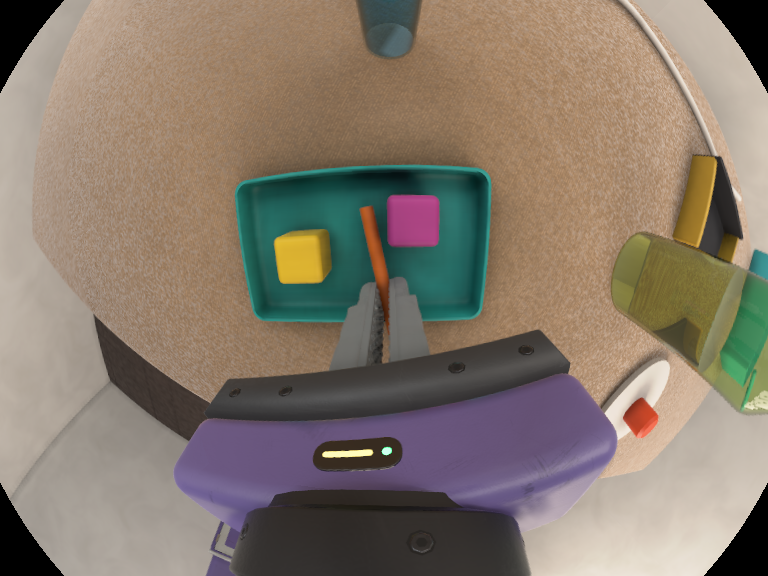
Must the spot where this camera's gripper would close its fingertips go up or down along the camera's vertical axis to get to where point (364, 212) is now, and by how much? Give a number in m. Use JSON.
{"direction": "up", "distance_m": 0.054}

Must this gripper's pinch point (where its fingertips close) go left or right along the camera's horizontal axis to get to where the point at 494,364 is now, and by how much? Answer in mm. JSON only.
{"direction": "right", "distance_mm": 27}

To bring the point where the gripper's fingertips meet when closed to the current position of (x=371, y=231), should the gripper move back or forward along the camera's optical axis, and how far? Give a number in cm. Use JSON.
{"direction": "back", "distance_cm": 2.2}

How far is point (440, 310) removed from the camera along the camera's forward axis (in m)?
0.199

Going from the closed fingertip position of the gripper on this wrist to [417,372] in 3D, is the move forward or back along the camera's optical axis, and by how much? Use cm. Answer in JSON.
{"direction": "back", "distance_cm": 11.8}

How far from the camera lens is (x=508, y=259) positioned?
197mm

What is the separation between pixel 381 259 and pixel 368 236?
0.017 metres

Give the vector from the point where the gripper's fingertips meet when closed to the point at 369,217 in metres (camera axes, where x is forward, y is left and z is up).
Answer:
(-0.024, 0.011, 0.050)

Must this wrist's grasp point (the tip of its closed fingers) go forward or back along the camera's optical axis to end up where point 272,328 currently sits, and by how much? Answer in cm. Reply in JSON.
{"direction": "forward", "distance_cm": 3.9}

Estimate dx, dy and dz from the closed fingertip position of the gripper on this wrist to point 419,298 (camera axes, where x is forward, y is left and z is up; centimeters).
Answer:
(2.2, -2.7, -0.3)

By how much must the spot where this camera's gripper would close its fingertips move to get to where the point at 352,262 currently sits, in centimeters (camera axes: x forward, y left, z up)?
(1.2, 2.6, 2.5)

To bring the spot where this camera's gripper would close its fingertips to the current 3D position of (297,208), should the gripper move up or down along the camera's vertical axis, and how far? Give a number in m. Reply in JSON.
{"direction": "up", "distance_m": 0.066}

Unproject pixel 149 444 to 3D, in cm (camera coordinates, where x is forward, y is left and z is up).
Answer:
(134.1, 212.1, -141.6)

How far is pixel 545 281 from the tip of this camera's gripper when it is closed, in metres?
0.145

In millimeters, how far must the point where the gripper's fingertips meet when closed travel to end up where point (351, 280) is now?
35

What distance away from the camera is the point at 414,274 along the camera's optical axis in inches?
7.89

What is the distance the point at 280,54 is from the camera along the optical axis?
13.8cm

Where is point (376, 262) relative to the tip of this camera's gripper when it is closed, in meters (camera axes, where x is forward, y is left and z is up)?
(-0.016, 0.007, 0.022)

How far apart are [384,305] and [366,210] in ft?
0.213
